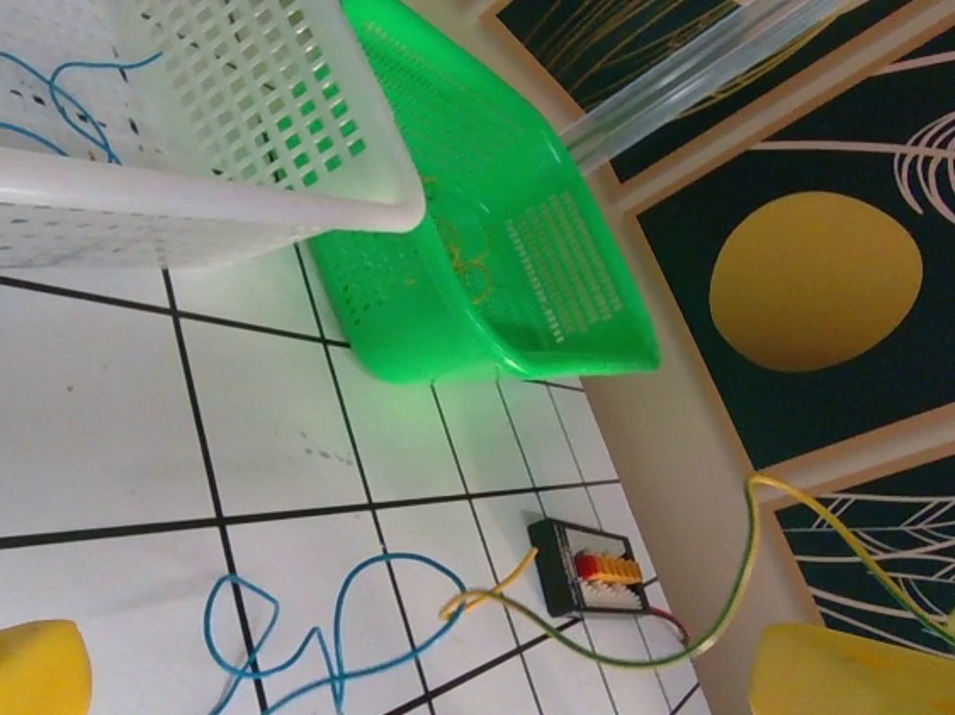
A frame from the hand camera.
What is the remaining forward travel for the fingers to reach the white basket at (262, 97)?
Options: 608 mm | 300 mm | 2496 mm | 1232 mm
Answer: 300 mm
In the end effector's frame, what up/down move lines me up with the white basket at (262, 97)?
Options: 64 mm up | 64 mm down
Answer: 64 mm up
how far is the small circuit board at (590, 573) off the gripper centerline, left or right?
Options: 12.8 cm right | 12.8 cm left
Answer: 12.8 cm right
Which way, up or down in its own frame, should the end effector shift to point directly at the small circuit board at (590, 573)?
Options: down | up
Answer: down
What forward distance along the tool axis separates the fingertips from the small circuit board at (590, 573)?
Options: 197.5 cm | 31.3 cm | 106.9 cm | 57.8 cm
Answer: 31.3 cm
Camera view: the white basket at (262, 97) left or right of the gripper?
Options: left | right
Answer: left
